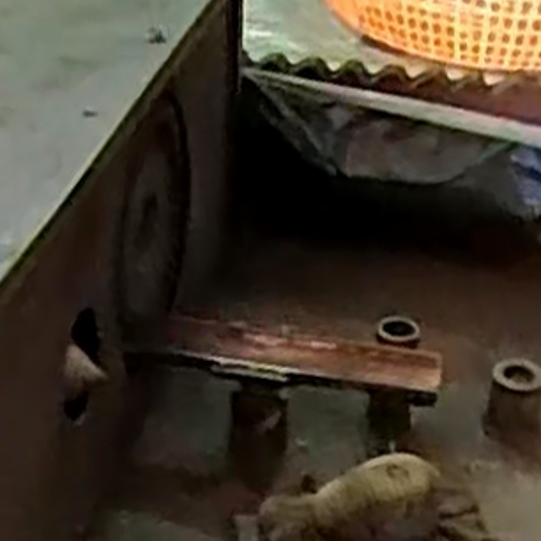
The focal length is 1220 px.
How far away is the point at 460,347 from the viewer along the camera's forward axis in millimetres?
860

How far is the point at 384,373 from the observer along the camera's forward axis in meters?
0.72

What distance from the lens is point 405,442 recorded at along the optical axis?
0.79 metres

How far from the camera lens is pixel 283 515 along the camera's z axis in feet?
2.14

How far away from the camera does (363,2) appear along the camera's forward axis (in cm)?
99.4

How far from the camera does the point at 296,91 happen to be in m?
0.90

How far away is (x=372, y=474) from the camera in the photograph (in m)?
0.63

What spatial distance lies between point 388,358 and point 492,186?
0.707ft

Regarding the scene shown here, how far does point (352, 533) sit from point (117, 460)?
0.16 m

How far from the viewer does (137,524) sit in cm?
68.9

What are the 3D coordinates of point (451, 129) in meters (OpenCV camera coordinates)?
(0.129, -0.100, 0.885)

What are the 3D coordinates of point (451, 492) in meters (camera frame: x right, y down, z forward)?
(0.104, 0.128, 0.701)

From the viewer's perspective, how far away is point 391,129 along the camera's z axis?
2.925 ft

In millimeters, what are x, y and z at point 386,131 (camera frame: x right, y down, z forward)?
(83, -99, 893)
